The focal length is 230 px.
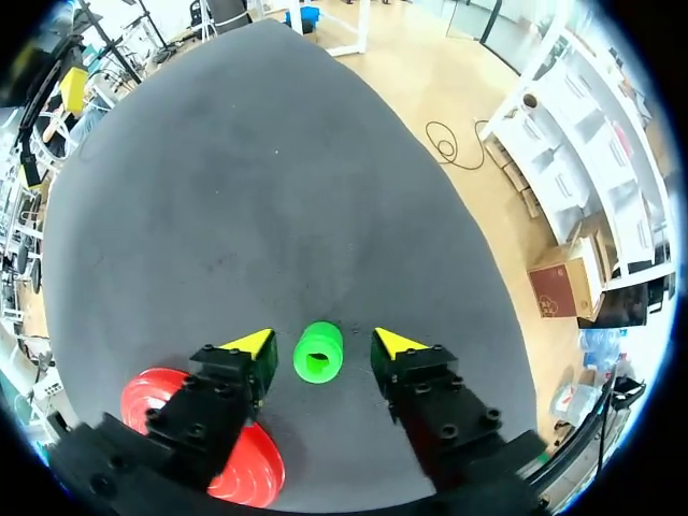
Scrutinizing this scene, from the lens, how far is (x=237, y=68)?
0.206m

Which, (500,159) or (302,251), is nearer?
(302,251)

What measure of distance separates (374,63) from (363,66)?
0.299ft

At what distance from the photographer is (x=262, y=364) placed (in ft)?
0.284

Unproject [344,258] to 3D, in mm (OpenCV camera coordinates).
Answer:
(9, 5, 157)

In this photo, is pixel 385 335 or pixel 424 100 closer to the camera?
pixel 385 335

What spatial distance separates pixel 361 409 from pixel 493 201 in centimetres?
122.4

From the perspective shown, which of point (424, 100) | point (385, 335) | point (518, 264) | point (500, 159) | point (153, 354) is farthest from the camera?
point (424, 100)

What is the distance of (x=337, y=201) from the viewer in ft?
0.541

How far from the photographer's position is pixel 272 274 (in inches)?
6.15

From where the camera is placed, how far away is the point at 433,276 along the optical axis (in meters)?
0.153

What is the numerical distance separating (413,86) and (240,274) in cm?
156.9

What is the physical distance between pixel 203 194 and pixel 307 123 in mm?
111

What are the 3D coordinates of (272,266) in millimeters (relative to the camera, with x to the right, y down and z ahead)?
(-42, 11, 158)

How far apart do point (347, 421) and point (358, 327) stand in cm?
7.7

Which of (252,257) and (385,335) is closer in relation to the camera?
(385,335)

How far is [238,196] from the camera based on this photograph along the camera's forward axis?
0.169 metres

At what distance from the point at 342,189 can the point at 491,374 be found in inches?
7.84

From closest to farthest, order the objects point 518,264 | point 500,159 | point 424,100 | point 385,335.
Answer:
point 385,335 → point 518,264 → point 500,159 → point 424,100

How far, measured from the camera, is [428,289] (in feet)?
0.496

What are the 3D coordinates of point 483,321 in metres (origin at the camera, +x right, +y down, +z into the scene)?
(0.120, 0.056, 0.144)

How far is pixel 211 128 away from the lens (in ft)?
0.607

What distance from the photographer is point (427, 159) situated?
17.0 centimetres
